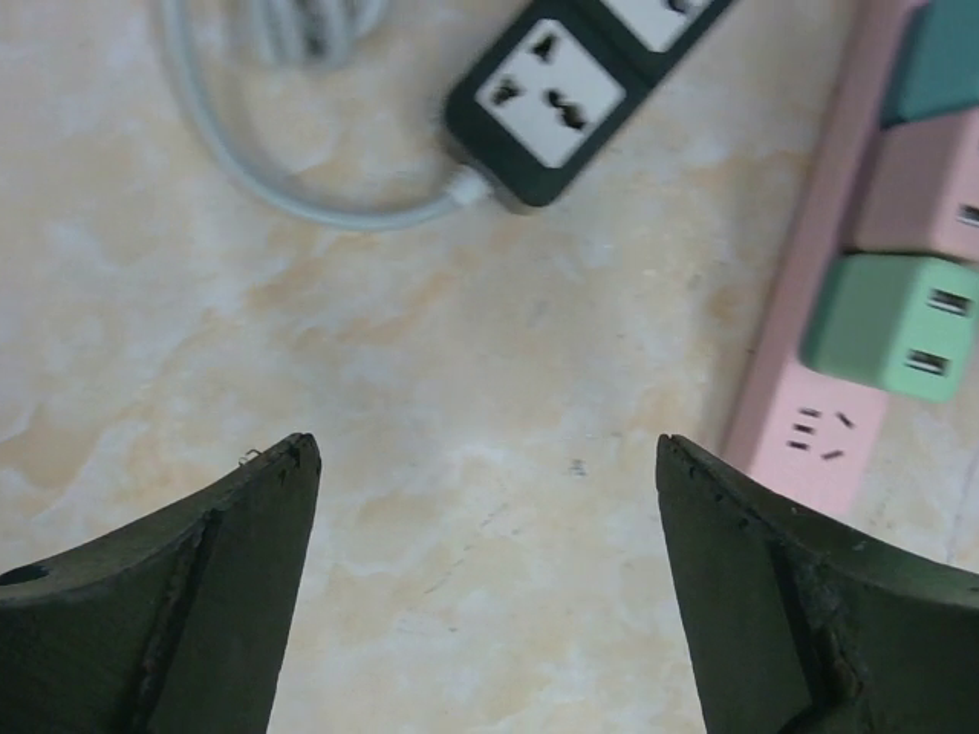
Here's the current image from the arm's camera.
### Which way, left or right, is the correct direction to pan the camera to centre the green plug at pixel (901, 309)?
Right.

### Coming at the slim pink power strip from the side opposite the gripper: is that from the right or left in the image?
Right.

